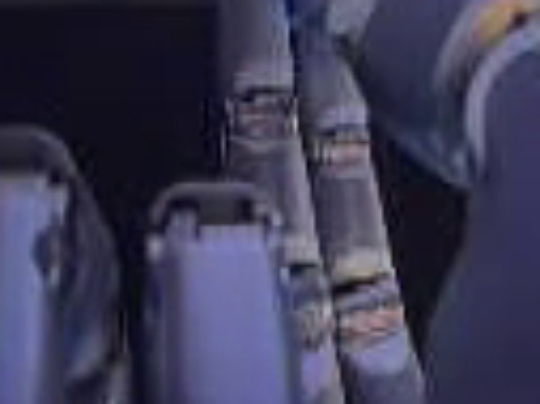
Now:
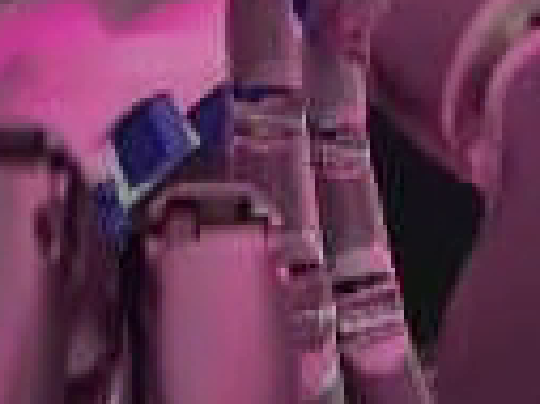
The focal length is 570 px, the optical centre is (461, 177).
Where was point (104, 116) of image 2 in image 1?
out of view
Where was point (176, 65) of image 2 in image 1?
out of view
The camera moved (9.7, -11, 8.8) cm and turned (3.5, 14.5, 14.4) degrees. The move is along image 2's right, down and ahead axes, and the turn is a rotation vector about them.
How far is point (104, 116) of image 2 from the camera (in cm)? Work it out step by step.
Same point in image 1: out of view, so can't triangulate
Depth by eye ≈ 15.8 cm
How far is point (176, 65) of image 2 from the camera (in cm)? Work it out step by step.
Same point in image 1: out of view, so can't triangulate
Depth by eye ≈ 16.3 cm
